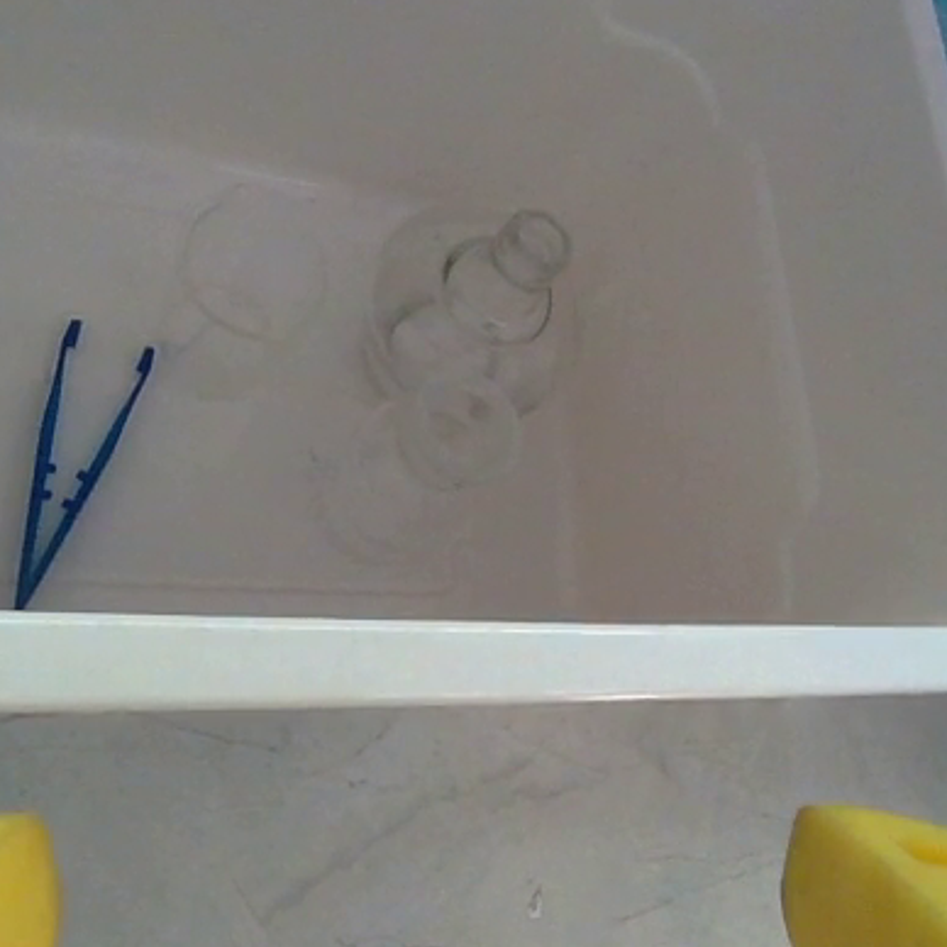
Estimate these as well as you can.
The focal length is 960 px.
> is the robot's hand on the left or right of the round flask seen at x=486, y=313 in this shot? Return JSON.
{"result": "left"}
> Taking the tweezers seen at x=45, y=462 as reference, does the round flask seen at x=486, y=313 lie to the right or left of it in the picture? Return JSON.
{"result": "right"}
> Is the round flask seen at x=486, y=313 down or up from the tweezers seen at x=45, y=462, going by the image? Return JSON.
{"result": "up"}
